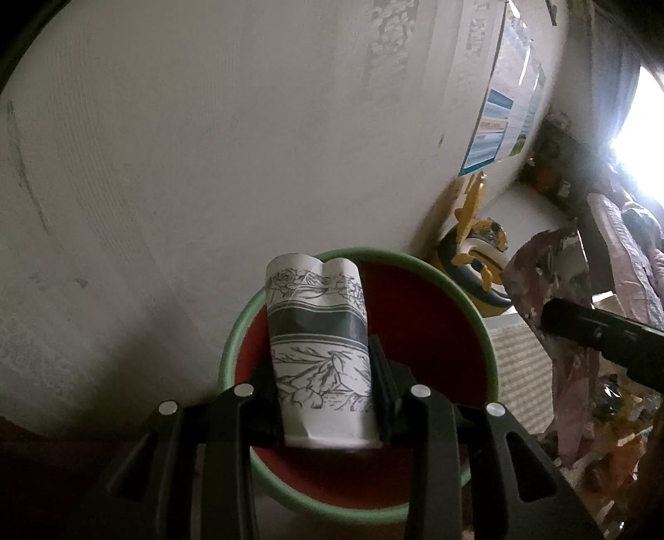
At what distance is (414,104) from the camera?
0.984 feet

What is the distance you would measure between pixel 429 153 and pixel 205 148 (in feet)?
1.341

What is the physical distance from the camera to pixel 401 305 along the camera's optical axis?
0.272 meters

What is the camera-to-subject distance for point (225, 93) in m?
0.147

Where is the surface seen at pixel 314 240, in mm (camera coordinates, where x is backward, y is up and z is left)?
(-369, 58, 27)

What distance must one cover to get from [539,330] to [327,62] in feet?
0.895

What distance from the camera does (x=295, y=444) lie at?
63 millimetres

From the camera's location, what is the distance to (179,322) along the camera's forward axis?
10.74 inches

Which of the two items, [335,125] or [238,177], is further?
[335,125]

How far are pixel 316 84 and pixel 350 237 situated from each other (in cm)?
27.3

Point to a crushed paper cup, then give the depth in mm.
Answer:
[318,345], 83 mm

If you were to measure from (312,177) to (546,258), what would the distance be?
0.829 feet

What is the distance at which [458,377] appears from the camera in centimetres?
22.6

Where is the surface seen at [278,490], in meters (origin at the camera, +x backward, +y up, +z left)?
(-0.113, -0.128, 0.034)

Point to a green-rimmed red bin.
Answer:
[477,316]

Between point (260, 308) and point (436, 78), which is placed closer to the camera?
point (260, 308)

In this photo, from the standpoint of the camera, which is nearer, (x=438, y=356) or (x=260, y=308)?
(x=260, y=308)

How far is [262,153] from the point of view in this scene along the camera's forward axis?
0.215m

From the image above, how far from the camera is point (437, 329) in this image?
0.827 feet
